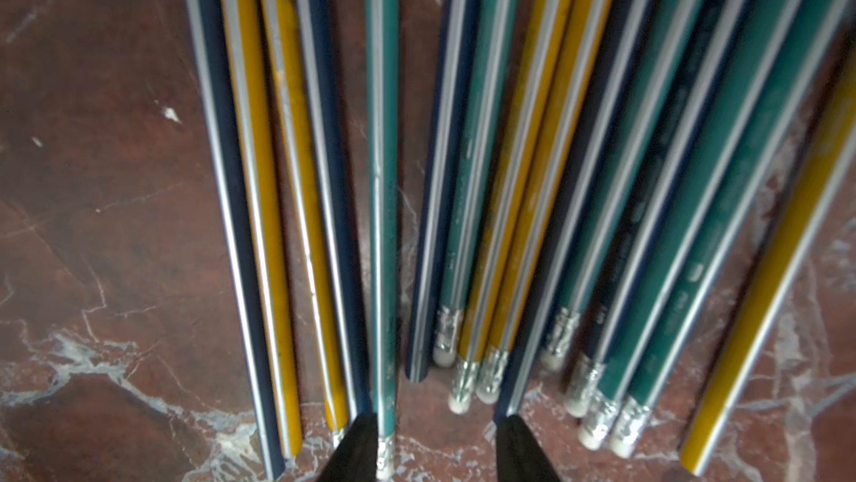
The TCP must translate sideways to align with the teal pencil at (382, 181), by 1.4 centimetres to the left.
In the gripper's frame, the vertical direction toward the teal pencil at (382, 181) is up.
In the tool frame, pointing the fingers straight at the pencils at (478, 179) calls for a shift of 0.9 centimetres to the right and 5.9 centimetres up.
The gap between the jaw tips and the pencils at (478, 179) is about 6.2 centimetres.
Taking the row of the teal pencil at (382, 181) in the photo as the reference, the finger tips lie below it.
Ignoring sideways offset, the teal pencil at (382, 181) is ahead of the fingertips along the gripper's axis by 2.1 centimetres.
